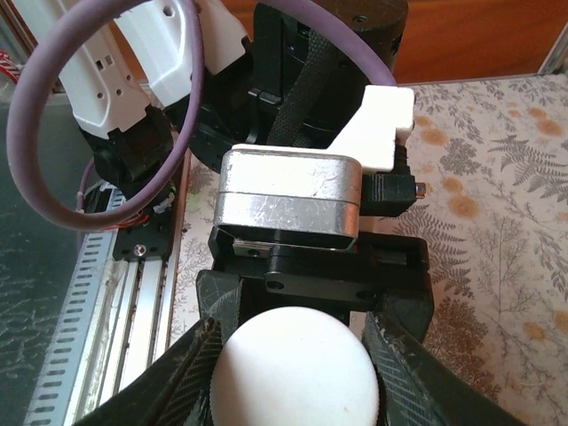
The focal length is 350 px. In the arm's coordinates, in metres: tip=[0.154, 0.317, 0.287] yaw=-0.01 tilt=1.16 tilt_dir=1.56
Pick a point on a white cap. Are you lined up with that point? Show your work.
White cap: at (298, 369)
Spot straight below the gripper: (292, 331)
Error right in the picture ≈ 0.001 m
Error up in the picture ≈ -0.014 m
Picture right, in the arm's axes = (cos(yaw), sin(yaw)) = (cos(-0.01), sin(-0.01)) = (1.000, -0.010)
Picture up, in the arm's axes = (-sin(yaw), cos(yaw)) = (0.010, 1.000)
Move = error right × picture right + error up × picture up = 0.001 × (1.000, -0.010) + (-0.014) × (0.010, 1.000) = (0.001, -0.014) m
New position = tip + move = (0.154, 0.317) + (0.001, -0.014) = (0.155, 0.303) m
Distance to move = √(0.001² + (-0.014)²) = 0.014 m
Lined up (within 0.02 m)? 0.014 < 0.02, so yes
